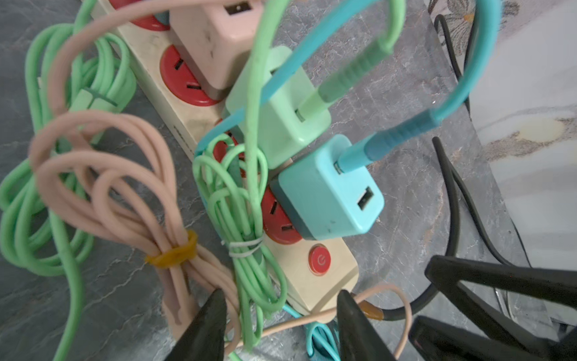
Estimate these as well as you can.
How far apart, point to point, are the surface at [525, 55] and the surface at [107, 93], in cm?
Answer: ~50.6cm
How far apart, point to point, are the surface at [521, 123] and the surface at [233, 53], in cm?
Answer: ~47.0cm
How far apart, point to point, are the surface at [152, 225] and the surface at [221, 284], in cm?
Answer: ~3.5cm
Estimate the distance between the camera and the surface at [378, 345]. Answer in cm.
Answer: ~5.9cm
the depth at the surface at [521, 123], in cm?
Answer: ~35.4cm
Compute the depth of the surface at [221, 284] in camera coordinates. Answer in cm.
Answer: ~9.0cm
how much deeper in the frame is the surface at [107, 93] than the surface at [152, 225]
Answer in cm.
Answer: ~2.4cm
